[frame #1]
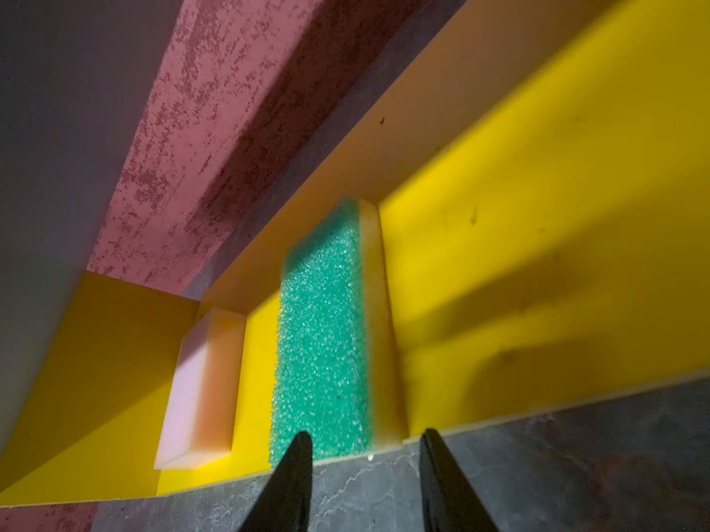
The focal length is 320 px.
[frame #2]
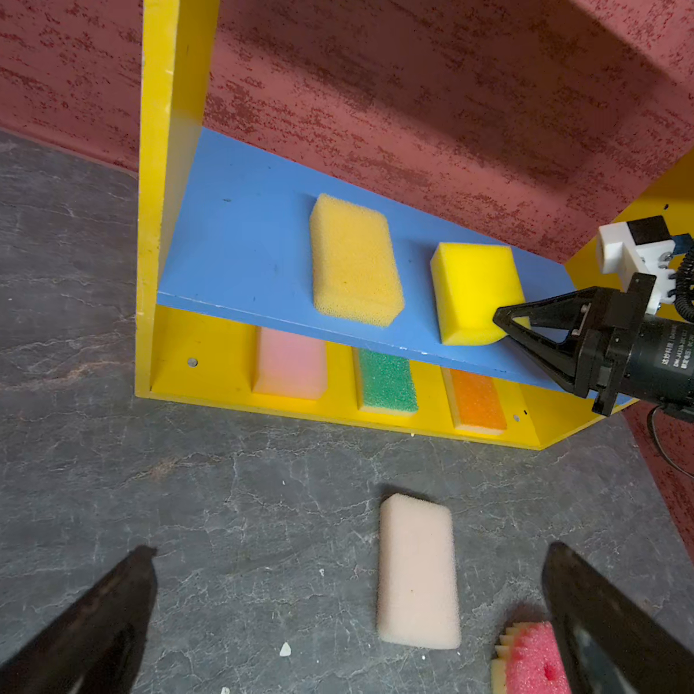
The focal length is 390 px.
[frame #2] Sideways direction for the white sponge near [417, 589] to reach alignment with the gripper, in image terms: left.
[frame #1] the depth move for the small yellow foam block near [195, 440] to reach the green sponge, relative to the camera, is closer
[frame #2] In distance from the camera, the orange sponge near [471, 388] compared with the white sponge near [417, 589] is farther.
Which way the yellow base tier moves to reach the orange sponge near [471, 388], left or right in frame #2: right.
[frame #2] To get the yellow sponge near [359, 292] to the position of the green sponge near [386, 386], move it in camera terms 3.4 cm to the right, 8.2 cm down and 14.7 cm forward.
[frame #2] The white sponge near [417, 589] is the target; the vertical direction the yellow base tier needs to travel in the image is down.
